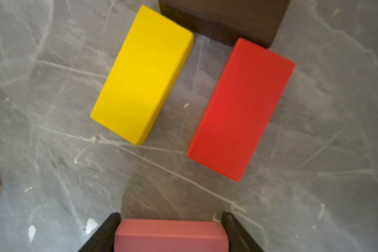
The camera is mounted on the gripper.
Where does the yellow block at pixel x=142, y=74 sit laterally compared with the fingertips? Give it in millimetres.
left 12 millimetres
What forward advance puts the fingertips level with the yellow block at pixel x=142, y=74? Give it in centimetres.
1.3 centimetres
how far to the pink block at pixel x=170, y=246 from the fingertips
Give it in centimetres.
2.3 centimetres
